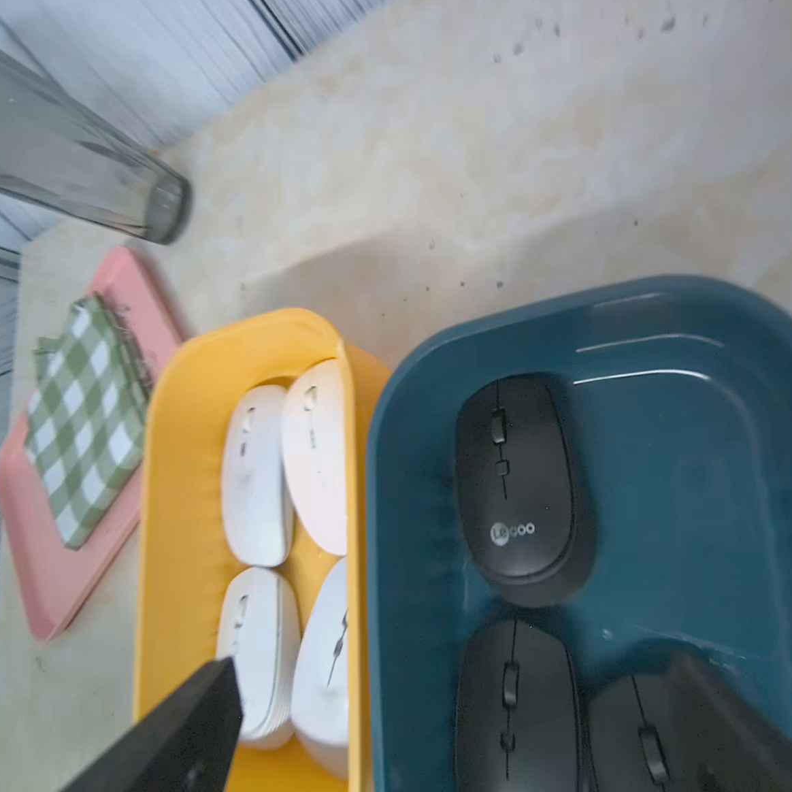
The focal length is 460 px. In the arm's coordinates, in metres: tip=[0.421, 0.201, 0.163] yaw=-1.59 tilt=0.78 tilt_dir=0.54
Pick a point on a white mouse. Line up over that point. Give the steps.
White mouse: pixel (256, 501)
Going straight down, the gripper lands at: (575, 583)
Offset right in the image ~ -0.183 m
Offset up in the image ~ 0.027 m
Image right, in the arm's axes = (cos(yaw), sin(yaw)) = (cos(-1.59), sin(-1.59)) = (-0.019, -1.000)
Image up, in the arm's axes = (-sin(yaw), cos(yaw)) = (1.000, -0.019)
Move = offset right * image right + offset up * image up = -0.183 * (-0.019, -1.000) + 0.027 * (1.000, -0.019) = (0.030, 0.182) m
New position = tip + move = (0.421, 0.201) + (0.030, 0.182) = (0.451, 0.383) m
Distance to move = sqrt(0.030**2 + 0.182**2) = 0.184 m
Lined up before moving (within 0.02 m)? 0.184 >= 0.02, so no
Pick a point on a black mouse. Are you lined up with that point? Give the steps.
Black mouse: pixel (520, 484)
Going straight down, the gripper lands at: (575, 583)
Offset right in the image ~ -0.019 m
Offset up in the image ~ 0.036 m
Image right, in the arm's axes = (cos(yaw), sin(yaw)) = (cos(-1.59), sin(-1.59)) = (-0.019, -1.000)
Image up, in the arm's axes = (-sin(yaw), cos(yaw)) = (1.000, -0.019)
Move = offset right * image right + offset up * image up = -0.019 * (-0.019, -1.000) + 0.036 * (1.000, -0.019) = (0.036, 0.018) m
New position = tip + move = (0.421, 0.201) + (0.036, 0.018) = (0.457, 0.219) m
Distance to move = sqrt(0.036**2 + 0.018**2) = 0.040 m
Lined up (within 0.02 m)? 0.040 >= 0.02, so no
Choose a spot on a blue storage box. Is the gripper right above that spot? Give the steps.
Blue storage box: pixel (705, 419)
Going straight down, the gripper lands at: (575, 583)
Offset right in the image ~ 0.051 m
Offset up in the image ~ 0.061 m
Image right, in the arm's axes = (cos(yaw), sin(yaw)) = (cos(-1.59), sin(-1.59)) = (-0.019, -1.000)
Image up, in the arm's axes = (-sin(yaw), cos(yaw)) = (1.000, -0.019)
Move = offset right * image right + offset up * image up = 0.051 * (-0.019, -1.000) + 0.061 * (1.000, -0.019) = (0.060, -0.052) m
New position = tip + move = (0.421, 0.201) + (0.060, -0.052) = (0.481, 0.149) m
Distance to move = sqrt(0.060**2 + (-0.052)**2) = 0.079 m
Lined up (within 0.02 m)? 0.079 >= 0.02, so no
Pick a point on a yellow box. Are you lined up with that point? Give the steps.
Yellow box: pixel (266, 348)
Going straight down, the gripper lands at: (575, 583)
Offset right in the image ~ -0.161 m
Offset up in the image ~ 0.106 m
Image right, in the arm's axes = (cos(yaw), sin(yaw)) = (cos(-1.59), sin(-1.59)) = (-0.019, -1.000)
Image up, in the arm's axes = (-sin(yaw), cos(yaw)) = (1.000, -0.019)
Move = offset right * image right + offset up * image up = -0.161 * (-0.019, -1.000) + 0.106 * (1.000, -0.019) = (0.109, 0.159) m
New position = tip + move = (0.421, 0.201) + (0.109, 0.159) = (0.530, 0.360) m
Distance to move = sqrt(0.109**2 + 0.159**2) = 0.193 m
Lined up (within 0.02 m)? 0.193 >= 0.02, so no
